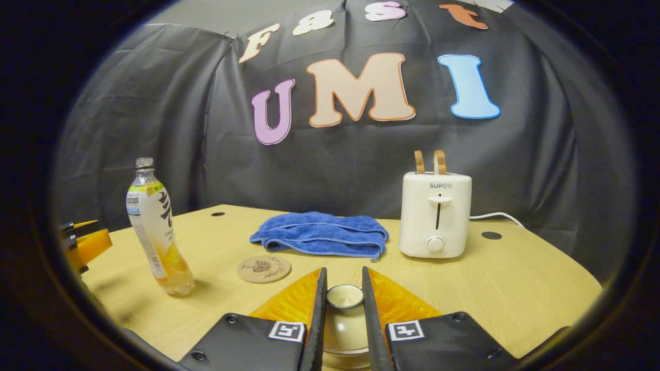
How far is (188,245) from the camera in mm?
400

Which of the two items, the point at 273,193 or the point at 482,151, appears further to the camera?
the point at 273,193

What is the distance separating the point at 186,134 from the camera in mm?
901

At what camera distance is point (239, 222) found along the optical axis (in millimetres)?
651

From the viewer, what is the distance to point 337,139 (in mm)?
733

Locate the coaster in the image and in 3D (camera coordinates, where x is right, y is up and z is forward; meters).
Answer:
[263, 268], at (-0.126, -0.172, 0.315)

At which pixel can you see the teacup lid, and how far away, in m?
(345, 296), 0.117 m

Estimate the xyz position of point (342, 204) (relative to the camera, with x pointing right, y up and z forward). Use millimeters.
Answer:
(50, -86, 761)

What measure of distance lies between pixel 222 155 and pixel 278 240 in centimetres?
85.9

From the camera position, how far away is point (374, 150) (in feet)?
2.224

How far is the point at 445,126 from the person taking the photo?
555 mm

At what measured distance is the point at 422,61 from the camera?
53.9 cm

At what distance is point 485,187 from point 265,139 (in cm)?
95.2

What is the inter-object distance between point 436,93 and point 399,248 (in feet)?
1.972

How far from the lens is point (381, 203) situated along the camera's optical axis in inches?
27.14

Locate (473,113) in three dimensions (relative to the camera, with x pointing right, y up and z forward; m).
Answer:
(0.482, 0.289, 0.492)

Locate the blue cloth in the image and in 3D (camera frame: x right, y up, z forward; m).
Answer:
(322,234), at (-0.017, -0.123, 0.420)

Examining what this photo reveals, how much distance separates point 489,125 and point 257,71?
116.0 centimetres

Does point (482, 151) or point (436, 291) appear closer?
point (436, 291)
